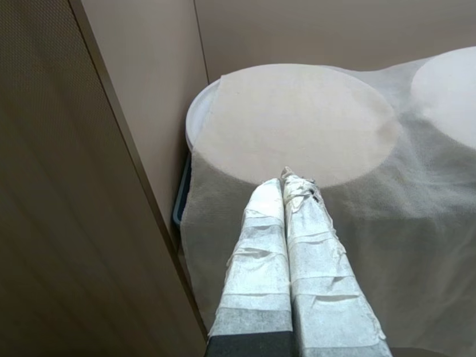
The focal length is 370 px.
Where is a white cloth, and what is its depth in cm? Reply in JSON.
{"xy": [400, 229], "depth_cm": 36.0}
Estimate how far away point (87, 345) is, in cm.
55.2
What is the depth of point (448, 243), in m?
0.372
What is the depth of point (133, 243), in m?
0.366
